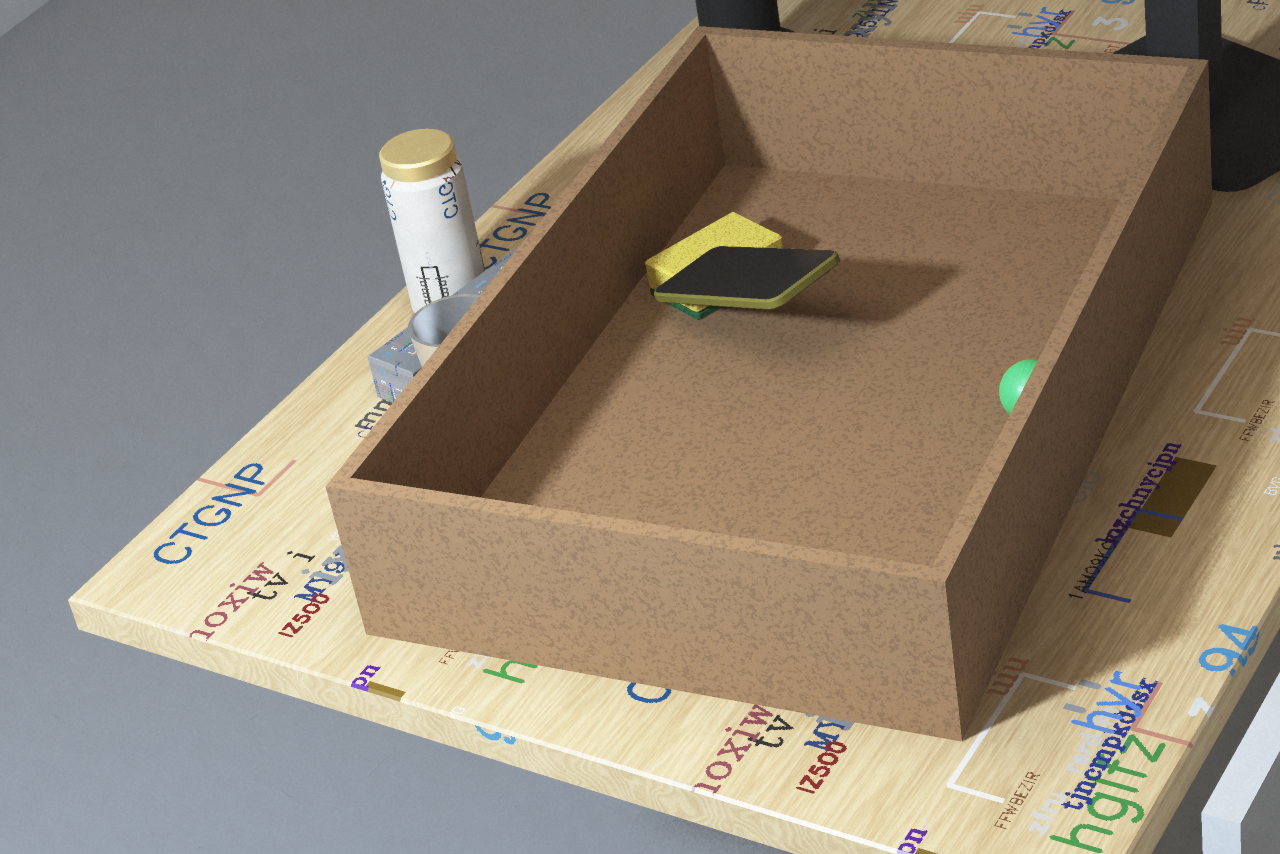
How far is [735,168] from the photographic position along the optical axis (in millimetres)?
2076

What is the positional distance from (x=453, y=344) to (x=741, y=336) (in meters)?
0.258

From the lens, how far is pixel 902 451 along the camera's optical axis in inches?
68.48

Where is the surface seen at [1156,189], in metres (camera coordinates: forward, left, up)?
(1.773, -0.351, 0.162)

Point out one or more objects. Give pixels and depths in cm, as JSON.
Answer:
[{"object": "jar", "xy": [430, 214], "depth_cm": 189.7}]

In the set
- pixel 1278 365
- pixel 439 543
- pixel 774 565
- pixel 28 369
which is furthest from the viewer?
pixel 28 369

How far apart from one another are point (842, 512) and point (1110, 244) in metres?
0.246

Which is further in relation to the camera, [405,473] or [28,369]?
[28,369]

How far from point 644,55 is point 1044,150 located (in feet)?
7.062

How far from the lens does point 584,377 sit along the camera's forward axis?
186.8 cm

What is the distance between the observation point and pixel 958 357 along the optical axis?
1.818m

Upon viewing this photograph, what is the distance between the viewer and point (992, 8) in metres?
2.237

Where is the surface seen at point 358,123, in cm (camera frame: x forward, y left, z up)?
(401.3, 43.3, 46.7)

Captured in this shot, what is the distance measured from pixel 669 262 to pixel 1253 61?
522 millimetres

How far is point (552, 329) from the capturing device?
183.7cm

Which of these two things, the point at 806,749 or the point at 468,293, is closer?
the point at 806,749

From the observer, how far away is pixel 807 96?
79.22 inches

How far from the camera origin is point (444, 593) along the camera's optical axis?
63.67 inches
